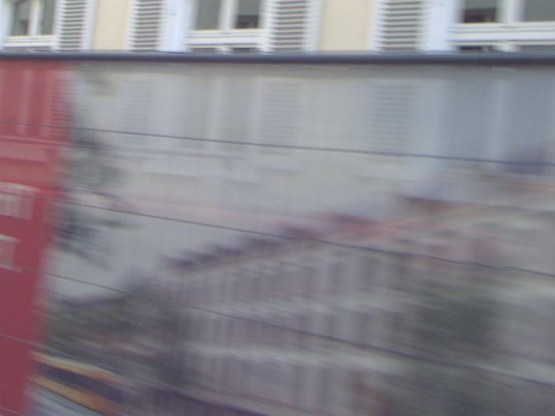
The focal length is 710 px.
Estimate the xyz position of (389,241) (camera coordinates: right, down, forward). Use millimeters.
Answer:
(295, 85, 1951)

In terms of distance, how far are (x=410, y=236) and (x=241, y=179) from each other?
0.53 metres

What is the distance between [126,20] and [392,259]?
673 cm

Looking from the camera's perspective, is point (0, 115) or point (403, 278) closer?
point (403, 278)

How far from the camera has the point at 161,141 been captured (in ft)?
7.57

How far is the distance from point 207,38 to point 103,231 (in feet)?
18.6

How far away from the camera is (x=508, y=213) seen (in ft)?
6.10

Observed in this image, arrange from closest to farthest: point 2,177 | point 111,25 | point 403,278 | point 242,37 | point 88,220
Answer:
1. point 403,278
2. point 88,220
3. point 2,177
4. point 242,37
5. point 111,25

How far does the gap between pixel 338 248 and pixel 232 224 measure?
0.36 meters

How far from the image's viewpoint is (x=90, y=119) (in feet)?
7.86

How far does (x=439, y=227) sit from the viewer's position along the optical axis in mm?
1904

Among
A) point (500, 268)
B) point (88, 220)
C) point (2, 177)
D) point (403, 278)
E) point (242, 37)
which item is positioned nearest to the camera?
point (500, 268)

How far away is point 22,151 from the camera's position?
101 inches

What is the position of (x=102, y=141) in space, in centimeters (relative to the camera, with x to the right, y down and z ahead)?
(-61, -23, 242)

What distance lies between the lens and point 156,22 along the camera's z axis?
775 centimetres

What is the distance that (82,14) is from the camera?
8190 mm

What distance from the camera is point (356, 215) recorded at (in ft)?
6.62

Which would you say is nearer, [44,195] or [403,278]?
[403,278]

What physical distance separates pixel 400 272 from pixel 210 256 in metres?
0.59

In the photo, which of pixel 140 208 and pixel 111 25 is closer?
pixel 140 208

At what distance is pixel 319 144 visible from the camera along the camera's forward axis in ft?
6.74

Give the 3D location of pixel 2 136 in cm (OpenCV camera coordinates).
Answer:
(-105, -26, 260)

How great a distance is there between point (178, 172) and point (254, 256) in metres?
0.37
